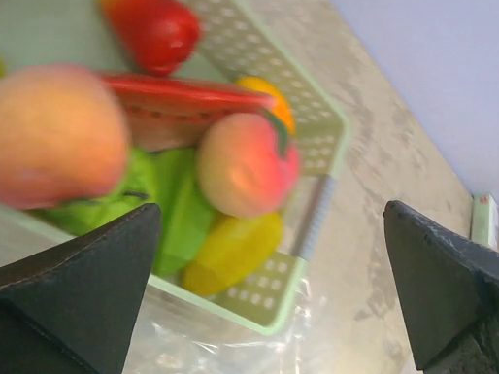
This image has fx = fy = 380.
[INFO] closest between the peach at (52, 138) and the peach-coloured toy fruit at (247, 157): The peach.
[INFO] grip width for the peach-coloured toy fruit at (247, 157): 7.3cm.
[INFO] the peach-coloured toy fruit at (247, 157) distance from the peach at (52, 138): 11.4cm.
